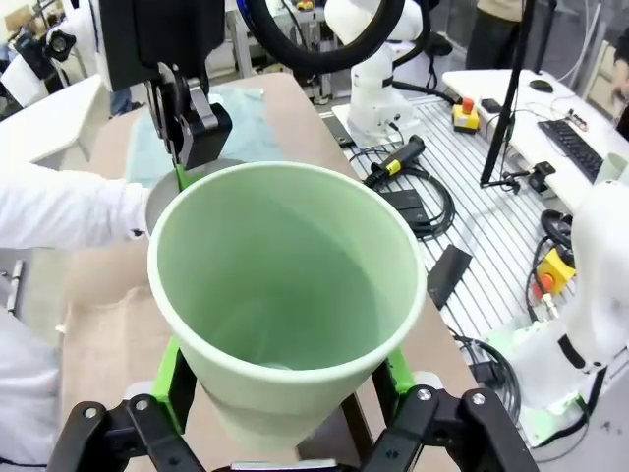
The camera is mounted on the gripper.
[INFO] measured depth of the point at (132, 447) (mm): 88
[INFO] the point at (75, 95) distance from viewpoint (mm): 1149
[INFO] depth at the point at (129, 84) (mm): 186
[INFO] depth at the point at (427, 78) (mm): 2218
